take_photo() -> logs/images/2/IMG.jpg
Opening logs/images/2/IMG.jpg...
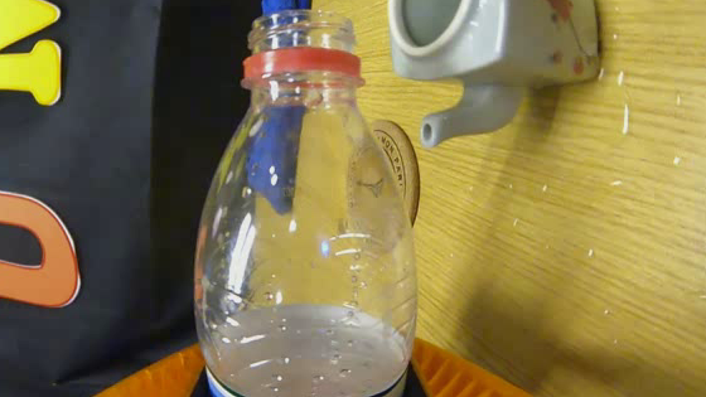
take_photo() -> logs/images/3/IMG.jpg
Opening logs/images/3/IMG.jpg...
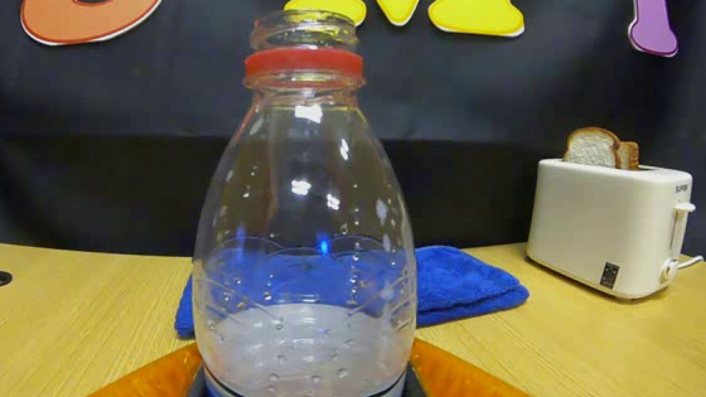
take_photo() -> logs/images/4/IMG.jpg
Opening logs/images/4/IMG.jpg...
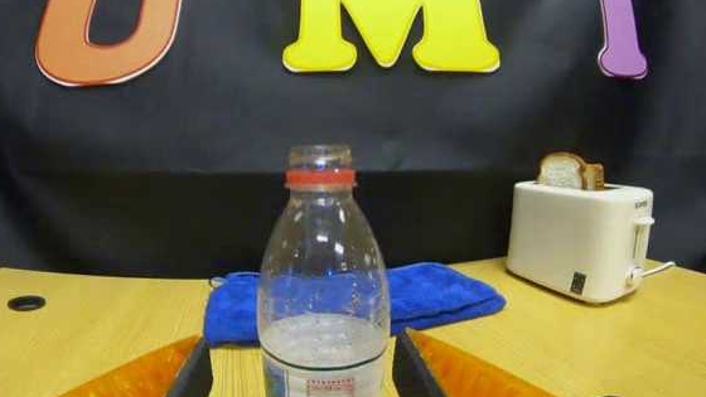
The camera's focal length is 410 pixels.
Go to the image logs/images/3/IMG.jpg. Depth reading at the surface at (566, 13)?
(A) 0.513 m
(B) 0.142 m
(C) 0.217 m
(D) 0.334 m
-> (A) 0.513 m
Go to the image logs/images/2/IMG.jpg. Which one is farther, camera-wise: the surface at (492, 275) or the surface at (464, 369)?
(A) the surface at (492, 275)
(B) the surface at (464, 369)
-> (A) the surface at (492, 275)
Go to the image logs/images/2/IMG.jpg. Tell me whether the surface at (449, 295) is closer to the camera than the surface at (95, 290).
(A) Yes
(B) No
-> (A) Yes
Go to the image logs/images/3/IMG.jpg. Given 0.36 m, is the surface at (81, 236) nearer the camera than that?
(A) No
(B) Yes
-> (A) No
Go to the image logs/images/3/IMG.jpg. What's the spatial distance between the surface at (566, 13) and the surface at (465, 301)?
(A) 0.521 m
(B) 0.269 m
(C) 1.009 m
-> (A) 0.521 m
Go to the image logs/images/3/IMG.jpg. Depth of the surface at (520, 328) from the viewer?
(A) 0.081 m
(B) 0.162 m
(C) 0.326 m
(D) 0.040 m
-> (C) 0.326 m
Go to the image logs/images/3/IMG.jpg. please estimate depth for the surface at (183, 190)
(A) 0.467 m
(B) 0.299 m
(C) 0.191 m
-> (A) 0.467 m
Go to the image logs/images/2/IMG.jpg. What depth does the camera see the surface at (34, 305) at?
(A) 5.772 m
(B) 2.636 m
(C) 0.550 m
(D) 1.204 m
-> (C) 0.550 m
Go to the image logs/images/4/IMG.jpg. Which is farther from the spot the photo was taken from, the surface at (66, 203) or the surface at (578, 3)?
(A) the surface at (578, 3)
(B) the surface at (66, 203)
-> (A) the surface at (578, 3)
